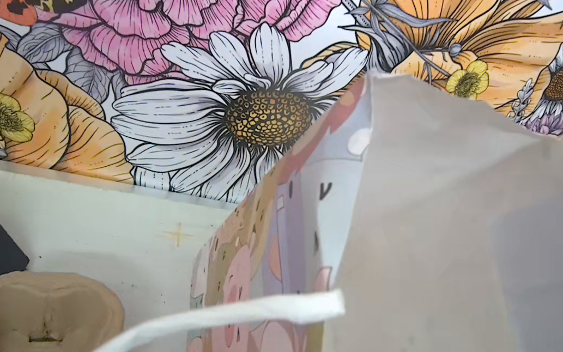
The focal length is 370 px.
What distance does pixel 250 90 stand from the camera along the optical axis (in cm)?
43.5

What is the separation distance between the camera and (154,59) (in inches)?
15.97

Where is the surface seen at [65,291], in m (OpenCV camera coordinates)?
(-0.163, 0.083, 0.296)

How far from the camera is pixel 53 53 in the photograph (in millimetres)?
395

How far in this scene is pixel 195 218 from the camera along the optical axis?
1.564 feet

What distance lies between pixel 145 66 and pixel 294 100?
16.5cm

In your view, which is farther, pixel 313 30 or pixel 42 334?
pixel 313 30

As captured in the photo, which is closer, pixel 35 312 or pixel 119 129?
pixel 35 312

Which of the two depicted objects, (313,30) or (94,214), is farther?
(94,214)

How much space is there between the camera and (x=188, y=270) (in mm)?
420

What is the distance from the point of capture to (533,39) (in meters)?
0.422

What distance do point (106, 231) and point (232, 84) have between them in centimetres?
20.6

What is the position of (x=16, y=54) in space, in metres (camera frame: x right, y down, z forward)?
(-0.257, -0.110, 0.394)

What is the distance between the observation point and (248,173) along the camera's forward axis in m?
0.511

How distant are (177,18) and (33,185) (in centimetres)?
23.7

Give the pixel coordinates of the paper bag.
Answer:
(458, 274)

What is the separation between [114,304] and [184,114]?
219 millimetres

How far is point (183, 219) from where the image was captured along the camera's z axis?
1.539ft
